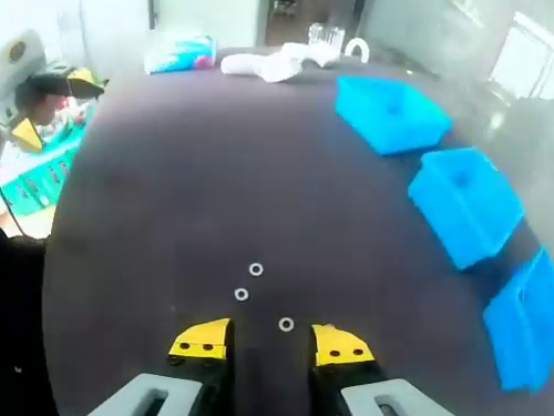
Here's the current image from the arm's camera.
Q1. Give me the depth of point (336, 121). Use mm.
A1. around 292 millimeters

Q2. So which is further, point (318, 156) or the dark table at (153, 217)?
A2. point (318, 156)

Q3. please estimate depth for point (362, 291)
Use mm.
A3. around 160 millimeters

Q4. Estimate how far from the lens point (143, 66) is. Use mm.
A4. around 384 millimeters

Q5. Please compute the straight-line distance between point (336, 121) and the dark table at (153, 217). Use mm.
A5. around 249 millimeters

Q6. Depth estimate for point (399, 70), please. Use mm.
A6. around 512 millimeters

Q7. Need to know how much deeper point (174, 46) is than point (283, 276). Use mm.
A7. around 168 millimeters

